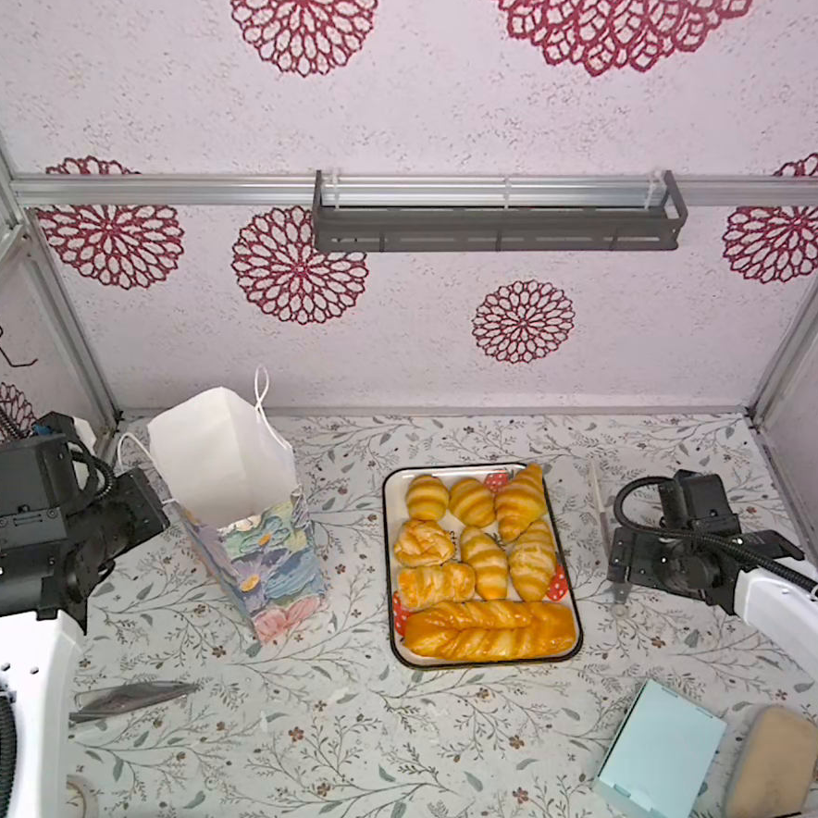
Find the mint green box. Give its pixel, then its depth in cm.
(663, 743), 83.7 cm
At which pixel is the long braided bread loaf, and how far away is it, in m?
(451, 630), 0.926 m
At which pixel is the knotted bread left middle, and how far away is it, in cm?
(417, 542), 101.3 cm
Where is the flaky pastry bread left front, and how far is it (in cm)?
(422, 584), 96.0 cm
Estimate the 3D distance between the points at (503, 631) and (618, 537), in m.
0.205
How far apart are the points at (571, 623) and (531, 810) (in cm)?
24.7
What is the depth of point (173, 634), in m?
0.972
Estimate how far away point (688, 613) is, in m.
0.987
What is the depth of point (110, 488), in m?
0.629
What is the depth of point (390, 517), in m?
1.075
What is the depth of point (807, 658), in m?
0.546
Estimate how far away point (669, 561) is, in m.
0.752
